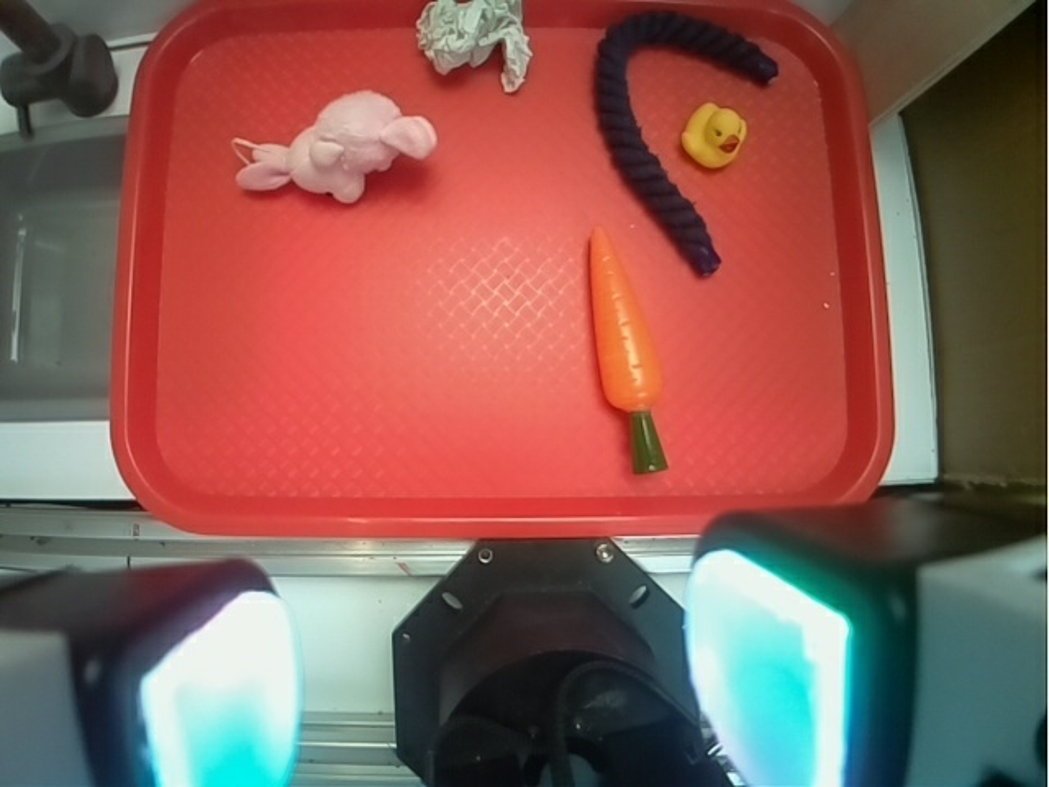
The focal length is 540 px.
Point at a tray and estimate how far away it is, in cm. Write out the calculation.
Pixel: (412, 412)
Edge pixels: (118, 268), (880, 268)
Span in pixels = 880 - 118 = 762 px
True span ~ 41.0 cm
Depth = focal length * true span / span in pixels = 540 * 41.0 / 762 = 29.1 cm
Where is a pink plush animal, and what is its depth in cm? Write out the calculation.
Pixel: (338, 150)
Edge pixels: (319, 113), (354, 202)
Span in pixels = sqrt((354 - 319)**2 + (202 - 113)**2) = 96 px
True span ~ 4.6 cm
Depth = focal length * true span / span in pixels = 540 * 4.6 / 96 = 25.9 cm
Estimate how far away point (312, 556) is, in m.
0.284
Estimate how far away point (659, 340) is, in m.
0.291
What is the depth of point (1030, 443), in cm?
24.5
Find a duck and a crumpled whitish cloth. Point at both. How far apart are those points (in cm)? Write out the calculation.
Duck: pixel (713, 136), depth ~ 27.8 cm
Crumpled whitish cloth: pixel (476, 31), depth ~ 27.1 cm
Offset in the image plane ~ 13.6 cm
Depth offset = 27.8 - 27.1 = 0.7 cm
Total distance = sqrt(offset in the image plane**2 + depth offset**2) = sqrt(13.6**2 + 0.7**2) = 13.6 cm
